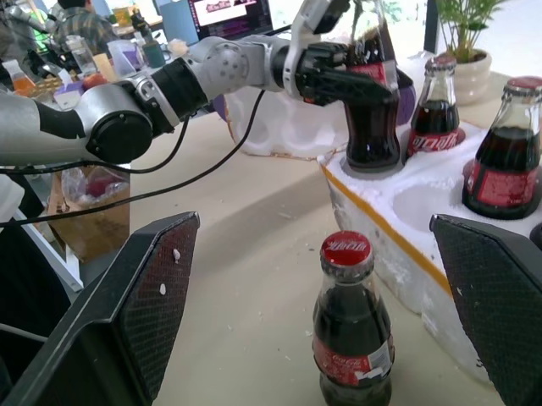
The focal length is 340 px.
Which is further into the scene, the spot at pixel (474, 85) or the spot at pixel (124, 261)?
the spot at pixel (474, 85)
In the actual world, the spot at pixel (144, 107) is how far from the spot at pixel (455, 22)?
roughly 56.1 cm
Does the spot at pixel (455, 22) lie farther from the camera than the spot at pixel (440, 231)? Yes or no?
yes
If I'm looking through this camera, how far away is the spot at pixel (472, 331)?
roughly 7.9 cm
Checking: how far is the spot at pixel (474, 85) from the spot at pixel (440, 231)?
roughly 66.8 cm
